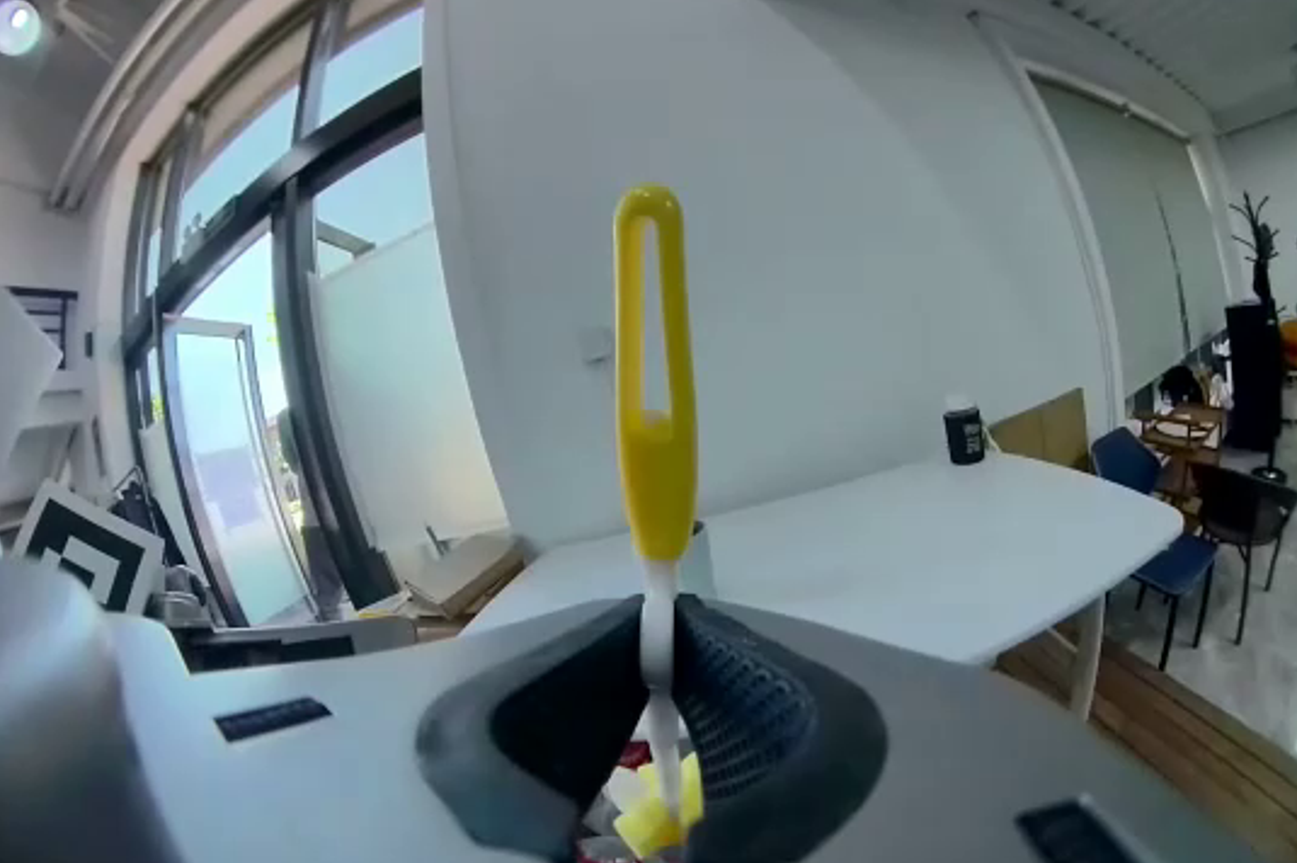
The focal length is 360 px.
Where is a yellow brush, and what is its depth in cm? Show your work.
Position in the image: (655, 447)
Opposite edges: (624, 503), (694, 503)
Span in the image = 694 - 624 = 70 px
True span: about 2.0 cm
Depth = focal length * true span / span in the image = 360 * 2.0 / 70 = 10.3 cm
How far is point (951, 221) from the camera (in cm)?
86.7
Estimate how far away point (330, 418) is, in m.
1.22
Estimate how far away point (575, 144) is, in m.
0.85
